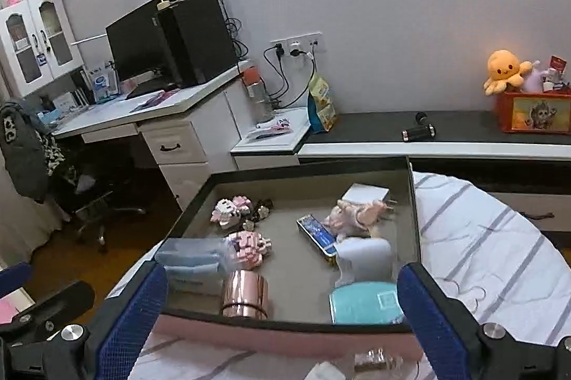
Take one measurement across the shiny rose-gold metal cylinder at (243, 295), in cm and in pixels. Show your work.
Actual span ≈ 4.3 cm
Endpoints: (222, 295), (268, 295)
Span in the image = 268 − 222 = 46 px
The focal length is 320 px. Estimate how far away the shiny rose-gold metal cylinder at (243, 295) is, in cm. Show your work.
Depth = focal length × actual span ÷ span in the image = 320 × 4.3 ÷ 46 = 29.9 cm
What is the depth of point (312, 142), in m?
1.28
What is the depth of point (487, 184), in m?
0.94
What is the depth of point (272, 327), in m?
0.23
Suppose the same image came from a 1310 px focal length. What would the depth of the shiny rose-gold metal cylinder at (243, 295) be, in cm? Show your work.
Depth = focal length × actual span ÷ span in the image = 1310 × 4.3 ÷ 46 = 122.5 cm
